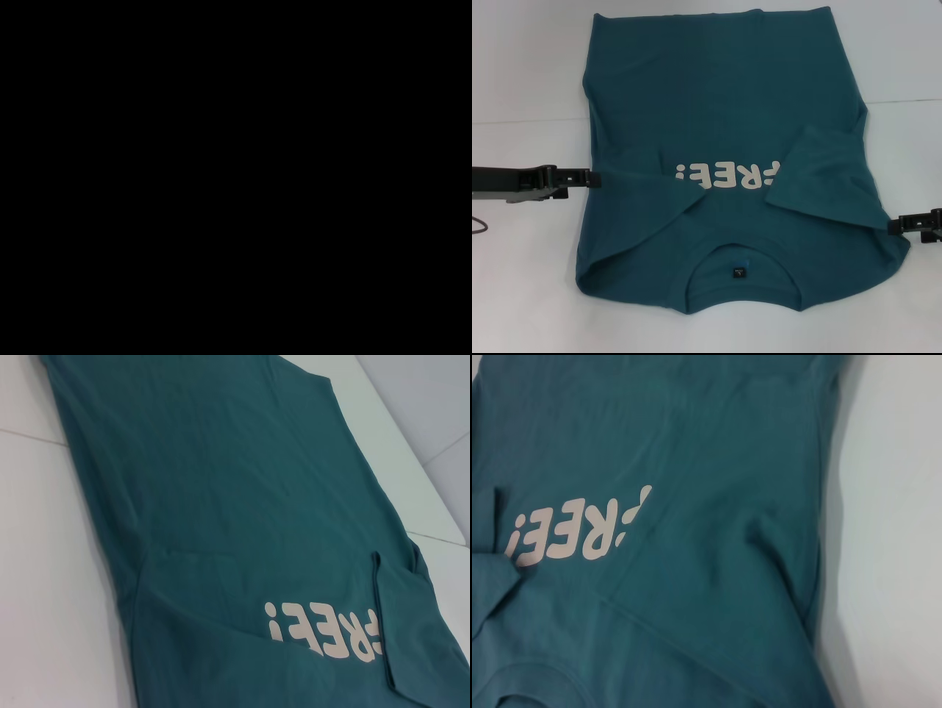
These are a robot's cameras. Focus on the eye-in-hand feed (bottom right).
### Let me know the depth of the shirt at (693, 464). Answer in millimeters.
330 mm

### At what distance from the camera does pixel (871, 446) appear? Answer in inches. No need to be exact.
10 in

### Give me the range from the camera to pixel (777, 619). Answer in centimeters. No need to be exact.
24 cm

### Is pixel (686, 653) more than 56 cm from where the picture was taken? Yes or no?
no

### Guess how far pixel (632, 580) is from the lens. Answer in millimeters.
314 mm

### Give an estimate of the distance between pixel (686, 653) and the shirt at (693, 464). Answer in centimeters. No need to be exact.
14 cm

